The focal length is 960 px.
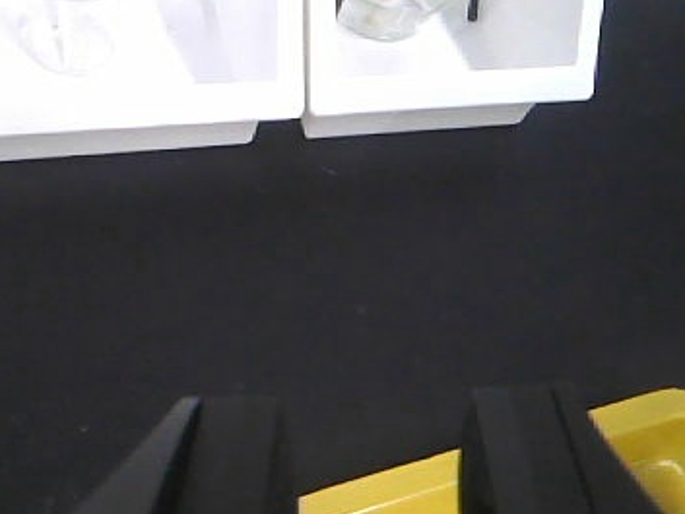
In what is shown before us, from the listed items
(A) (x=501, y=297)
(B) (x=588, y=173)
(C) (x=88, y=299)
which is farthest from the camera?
(B) (x=588, y=173)

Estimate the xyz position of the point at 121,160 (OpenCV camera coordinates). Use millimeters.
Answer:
(-107, -47, 467)

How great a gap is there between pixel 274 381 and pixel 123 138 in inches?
5.30

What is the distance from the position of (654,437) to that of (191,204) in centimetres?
24.1

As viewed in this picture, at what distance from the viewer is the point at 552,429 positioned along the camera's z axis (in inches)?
4.21

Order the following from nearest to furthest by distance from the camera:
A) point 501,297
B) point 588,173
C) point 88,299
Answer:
point 88,299 < point 501,297 < point 588,173

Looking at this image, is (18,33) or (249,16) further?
(18,33)

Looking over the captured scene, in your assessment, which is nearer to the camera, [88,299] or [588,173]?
[88,299]

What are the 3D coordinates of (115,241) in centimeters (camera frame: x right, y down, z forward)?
(-10.4, -0.7, 44.6)

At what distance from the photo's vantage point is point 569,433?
4.15 inches

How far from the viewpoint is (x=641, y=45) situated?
59.2cm

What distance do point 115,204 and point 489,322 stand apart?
0.618 ft

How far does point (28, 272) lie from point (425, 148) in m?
0.211

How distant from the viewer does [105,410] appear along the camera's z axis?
1.340 ft

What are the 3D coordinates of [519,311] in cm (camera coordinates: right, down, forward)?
(8.8, 2.7, 47.5)

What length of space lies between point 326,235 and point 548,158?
14.2 cm

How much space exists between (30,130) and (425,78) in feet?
0.588

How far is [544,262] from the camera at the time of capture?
0.494 meters

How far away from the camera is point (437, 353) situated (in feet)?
1.487

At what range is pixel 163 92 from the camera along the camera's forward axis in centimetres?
41.3

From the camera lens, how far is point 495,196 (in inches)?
19.98

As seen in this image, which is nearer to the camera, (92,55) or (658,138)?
(92,55)

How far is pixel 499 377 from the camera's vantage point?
45.5 cm
